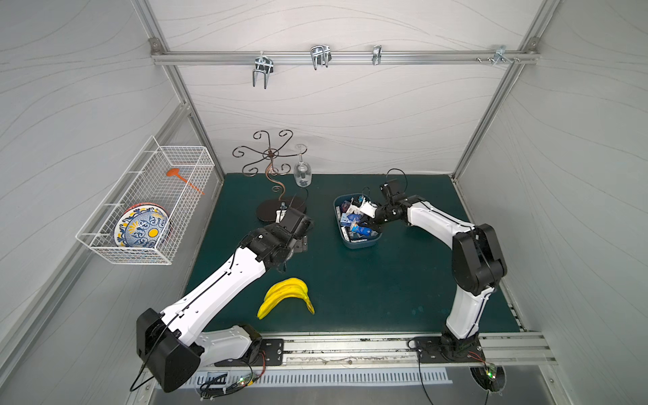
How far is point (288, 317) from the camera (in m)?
0.829
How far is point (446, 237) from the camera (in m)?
0.564
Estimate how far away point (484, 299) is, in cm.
55.5
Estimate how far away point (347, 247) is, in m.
0.973
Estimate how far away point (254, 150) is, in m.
0.879
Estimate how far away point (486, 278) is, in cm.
51.5
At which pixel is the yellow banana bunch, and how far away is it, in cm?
(292, 287), 82.2 cm
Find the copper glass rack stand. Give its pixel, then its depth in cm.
(272, 154), 86.7 cm
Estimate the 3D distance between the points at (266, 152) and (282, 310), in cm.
54.3
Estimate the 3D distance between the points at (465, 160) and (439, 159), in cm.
11.7
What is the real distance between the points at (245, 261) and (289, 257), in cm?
12.7
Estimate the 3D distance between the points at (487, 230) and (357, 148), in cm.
74.4
